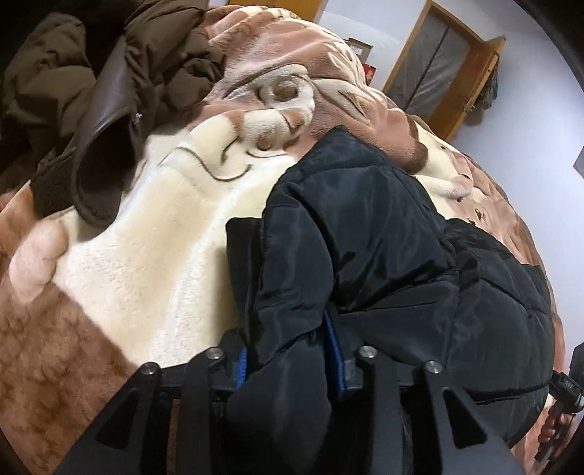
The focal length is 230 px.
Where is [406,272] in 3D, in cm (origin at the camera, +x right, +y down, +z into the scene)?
(7.3, 1.3, 12.6)

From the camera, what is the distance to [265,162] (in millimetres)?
262

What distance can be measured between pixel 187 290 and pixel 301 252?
0.304 ft

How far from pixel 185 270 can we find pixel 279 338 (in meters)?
0.10

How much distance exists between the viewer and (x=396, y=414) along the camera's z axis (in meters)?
0.05

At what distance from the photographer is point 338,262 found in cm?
12.0

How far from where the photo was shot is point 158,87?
17.3 centimetres

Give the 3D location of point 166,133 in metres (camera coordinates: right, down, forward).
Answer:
(-0.174, -0.168, 0.254)

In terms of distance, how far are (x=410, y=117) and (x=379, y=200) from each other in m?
0.57

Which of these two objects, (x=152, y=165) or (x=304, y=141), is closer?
(x=152, y=165)

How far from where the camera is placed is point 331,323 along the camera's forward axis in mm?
98

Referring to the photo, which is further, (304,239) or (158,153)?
(158,153)

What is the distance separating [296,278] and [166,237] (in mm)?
117

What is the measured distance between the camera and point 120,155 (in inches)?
6.05

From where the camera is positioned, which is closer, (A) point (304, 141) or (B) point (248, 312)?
(B) point (248, 312)

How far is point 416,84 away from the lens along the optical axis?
1.86 metres

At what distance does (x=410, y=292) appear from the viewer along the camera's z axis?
126 mm
